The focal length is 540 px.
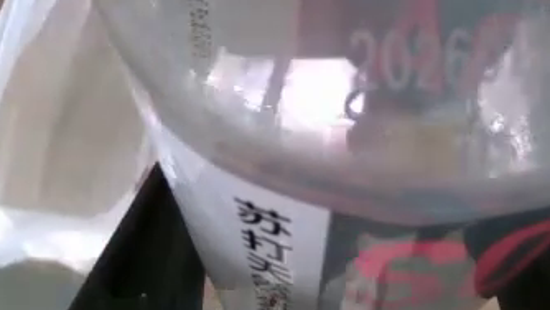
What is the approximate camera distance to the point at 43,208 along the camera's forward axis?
465 mm

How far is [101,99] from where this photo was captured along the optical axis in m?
0.489

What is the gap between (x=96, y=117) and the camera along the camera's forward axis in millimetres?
487

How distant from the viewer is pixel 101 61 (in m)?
0.491

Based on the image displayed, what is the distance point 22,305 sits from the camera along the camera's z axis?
124.8 cm

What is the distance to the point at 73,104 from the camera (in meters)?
0.492

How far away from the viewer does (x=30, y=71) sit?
486 millimetres
